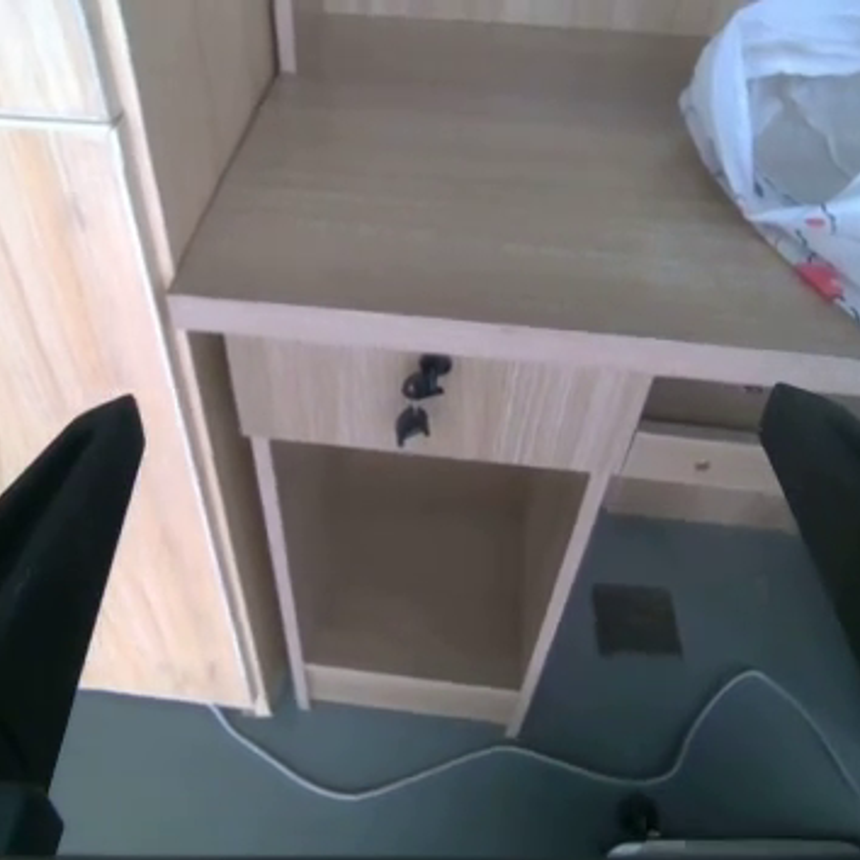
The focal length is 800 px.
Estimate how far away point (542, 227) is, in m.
0.55
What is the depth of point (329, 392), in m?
0.56
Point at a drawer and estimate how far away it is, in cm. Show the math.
Pixel: (516, 414)
Edges: (237, 388), (634, 423)
Span in pixels = sqrt((634 - 237)^2 + (423 - 388)^2) = 399 px
True span ≈ 28.1 cm
Distance = focal length * true span / span in pixels = 800 * 28.1 / 399 = 56.3 cm
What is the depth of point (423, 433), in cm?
54.7
